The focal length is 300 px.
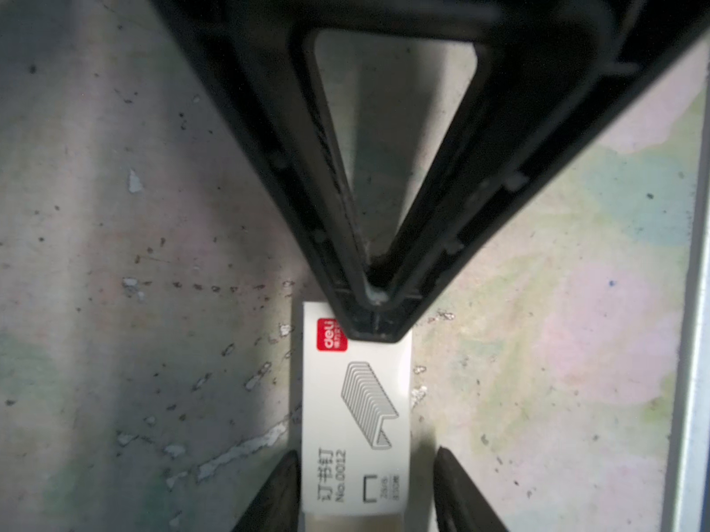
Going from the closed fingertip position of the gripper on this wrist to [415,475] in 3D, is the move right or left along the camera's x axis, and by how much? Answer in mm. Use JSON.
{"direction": "right", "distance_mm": 17}

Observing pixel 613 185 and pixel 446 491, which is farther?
pixel 613 185

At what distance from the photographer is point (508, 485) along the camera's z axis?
3.63 inches

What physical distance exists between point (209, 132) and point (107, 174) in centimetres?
3.4

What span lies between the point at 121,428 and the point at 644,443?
0.569 feet

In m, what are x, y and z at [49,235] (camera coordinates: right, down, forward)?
(-0.096, -0.009, 0.099)

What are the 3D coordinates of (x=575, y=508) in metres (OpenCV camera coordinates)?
(0.075, 0.076, 0.092)

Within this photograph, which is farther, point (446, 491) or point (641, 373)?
point (641, 373)

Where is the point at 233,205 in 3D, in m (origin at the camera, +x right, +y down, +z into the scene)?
(-0.039, -0.018, 0.098)

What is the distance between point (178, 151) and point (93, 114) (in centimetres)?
2.8

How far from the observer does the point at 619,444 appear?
0.093 metres

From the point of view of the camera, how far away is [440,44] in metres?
0.100

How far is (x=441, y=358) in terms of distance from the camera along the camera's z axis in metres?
0.095

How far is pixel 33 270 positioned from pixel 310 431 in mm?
100

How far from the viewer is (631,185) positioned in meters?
0.097

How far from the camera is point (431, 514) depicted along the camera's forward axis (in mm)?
92

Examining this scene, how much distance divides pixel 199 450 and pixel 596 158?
0.157 meters

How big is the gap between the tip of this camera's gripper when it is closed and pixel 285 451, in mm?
25

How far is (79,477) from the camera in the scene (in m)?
0.095

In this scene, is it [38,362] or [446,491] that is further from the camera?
[38,362]

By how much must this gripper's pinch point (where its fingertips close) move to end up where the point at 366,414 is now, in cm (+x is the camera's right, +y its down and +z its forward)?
(0.1, -2.0, -1.0)

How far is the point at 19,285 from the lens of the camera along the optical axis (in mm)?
98

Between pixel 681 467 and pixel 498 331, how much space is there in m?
0.077

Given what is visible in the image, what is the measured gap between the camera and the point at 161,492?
0.308 feet
